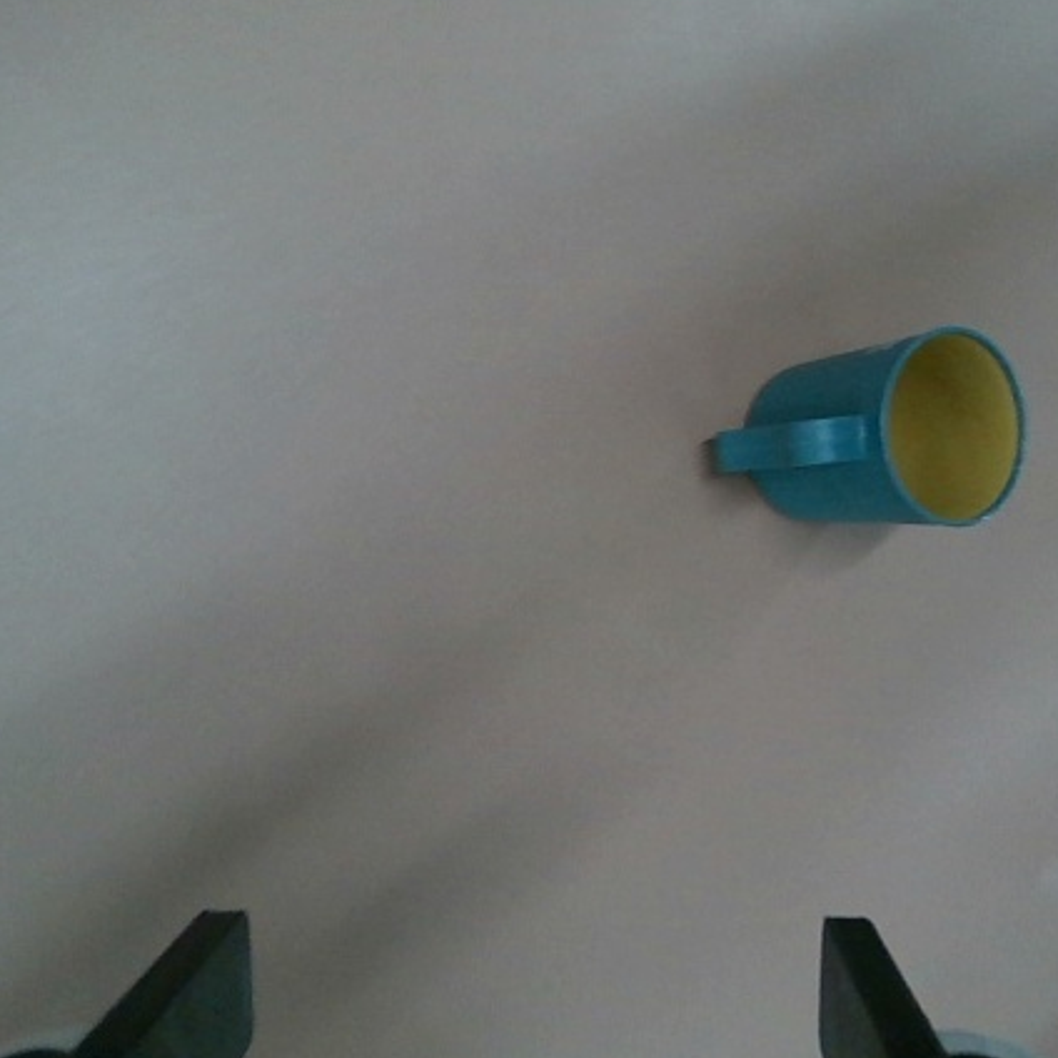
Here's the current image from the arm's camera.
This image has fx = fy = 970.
Query: Ignore everything else; how wide is the cup (mm)? A rough figure will do. Digits only.
Result: 69
Query: how long is the cup actually, not in the image
Report lengths in mm. A rough figure will do. Digits only.
Result: 117
